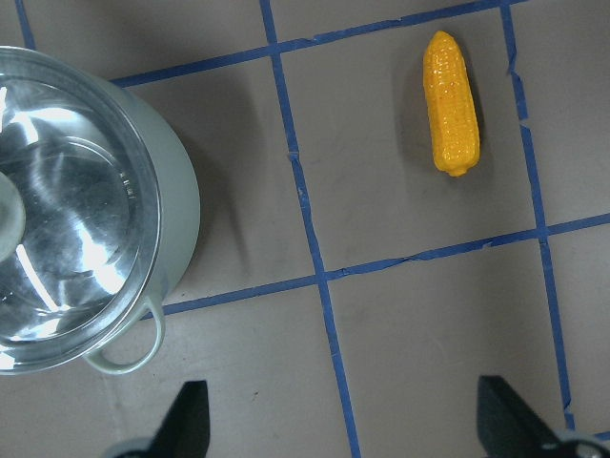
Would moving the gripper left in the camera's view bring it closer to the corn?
no

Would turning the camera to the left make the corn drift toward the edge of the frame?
yes

